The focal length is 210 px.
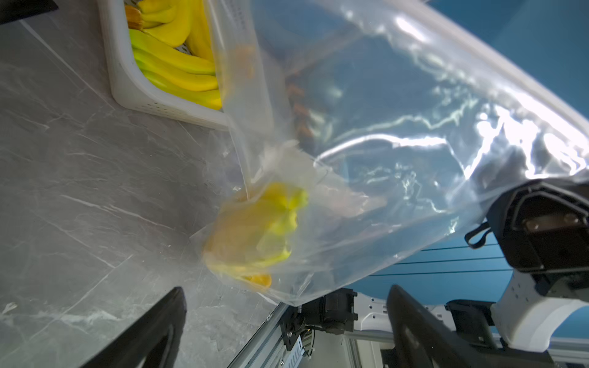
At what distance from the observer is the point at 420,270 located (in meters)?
0.696

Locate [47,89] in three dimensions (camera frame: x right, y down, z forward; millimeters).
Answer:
(-249, -89, 213)

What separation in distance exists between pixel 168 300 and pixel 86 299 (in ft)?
0.687

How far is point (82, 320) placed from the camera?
0.658 ft

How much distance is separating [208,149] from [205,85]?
104 mm

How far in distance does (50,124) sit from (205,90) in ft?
0.658

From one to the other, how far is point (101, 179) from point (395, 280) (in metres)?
0.847

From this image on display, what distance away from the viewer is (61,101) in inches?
8.69

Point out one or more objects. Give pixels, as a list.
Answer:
- banana (255,232)

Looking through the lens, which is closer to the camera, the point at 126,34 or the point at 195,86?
the point at 126,34

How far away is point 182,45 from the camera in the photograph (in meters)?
0.379

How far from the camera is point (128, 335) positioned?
0.217ft

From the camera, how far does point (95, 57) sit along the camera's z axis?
0.256m

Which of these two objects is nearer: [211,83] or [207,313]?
[207,313]

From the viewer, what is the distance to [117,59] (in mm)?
186

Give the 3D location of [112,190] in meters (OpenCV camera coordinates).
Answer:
(-0.208, 0.011, 0.244)

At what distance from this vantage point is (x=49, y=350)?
0.180 metres
